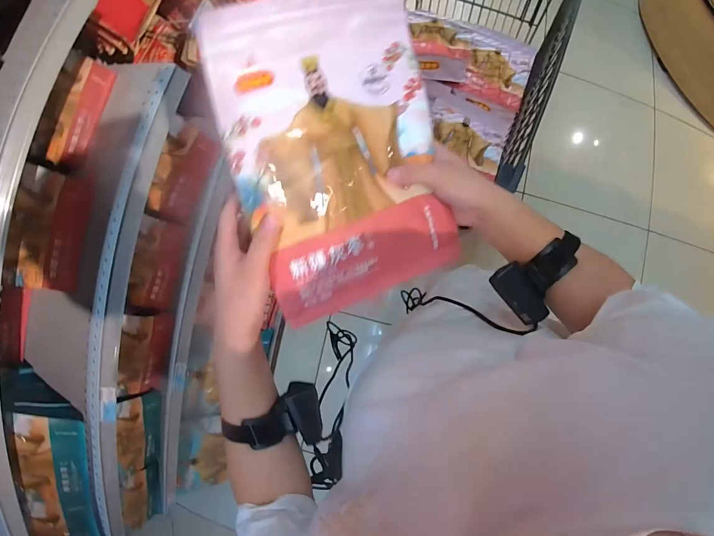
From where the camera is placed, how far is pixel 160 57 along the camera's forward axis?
2.914 feet

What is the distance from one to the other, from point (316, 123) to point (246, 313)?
193mm

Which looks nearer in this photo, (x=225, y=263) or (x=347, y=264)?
(x=225, y=263)

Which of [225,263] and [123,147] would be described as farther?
[123,147]

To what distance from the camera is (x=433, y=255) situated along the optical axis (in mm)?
438

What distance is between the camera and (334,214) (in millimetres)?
383

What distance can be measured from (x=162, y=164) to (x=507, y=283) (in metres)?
0.813

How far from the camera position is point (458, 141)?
907 millimetres

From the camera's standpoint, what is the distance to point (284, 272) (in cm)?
38.1

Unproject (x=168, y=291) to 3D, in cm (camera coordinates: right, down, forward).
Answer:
(-50.1, 6.9, 93.4)

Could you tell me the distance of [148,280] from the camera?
86.1 cm

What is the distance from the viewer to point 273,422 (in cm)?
37.1

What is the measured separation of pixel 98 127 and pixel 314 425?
758 mm

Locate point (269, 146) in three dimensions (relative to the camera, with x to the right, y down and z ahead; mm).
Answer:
(-85, -112, 345)

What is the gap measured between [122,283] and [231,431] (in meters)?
0.460

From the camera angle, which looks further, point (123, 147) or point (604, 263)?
point (123, 147)

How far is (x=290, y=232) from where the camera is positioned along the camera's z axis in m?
0.372

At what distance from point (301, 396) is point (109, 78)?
789 millimetres

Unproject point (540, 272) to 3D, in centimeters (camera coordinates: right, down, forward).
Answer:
(18.8, 0.7, 36.7)

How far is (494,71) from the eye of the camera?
955 mm

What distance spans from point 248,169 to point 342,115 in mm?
107
